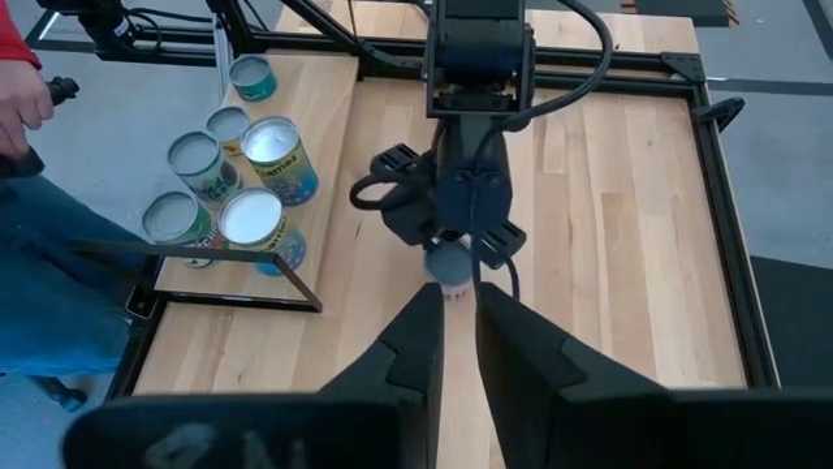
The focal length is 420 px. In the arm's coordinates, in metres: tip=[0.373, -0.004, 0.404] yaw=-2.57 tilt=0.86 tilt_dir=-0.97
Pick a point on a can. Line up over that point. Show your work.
Can: at (273, 147)
Spot straight below the gripper: (437, 427)
Gap right in the picture ≈ -0.182 m
Gap up in the picture ≈ 0.281 m
Picture right, in the arm's axes = (cos(yaw), sin(yaw)) = (cos(-2.57), sin(-2.57)) = (-0.841, -0.541)
Picture up, in the arm's axes = (-sin(yaw), cos(yaw)) = (0.541, -0.841)
Move = gap right * picture right + gap up * picture up = -0.182 * (-0.841, -0.541) + 0.281 * (0.541, -0.841) = (0.305, -0.138) m
Target = tip + move = (0.373, -0.004) + (0.305, -0.138) = (0.678, -0.142) m
Distance to move = sqrt(0.305^2 + (-0.138)^2) = 0.335 m
Lined up to begin with (within 0.02 m)? 0.335 >= 0.02, so no
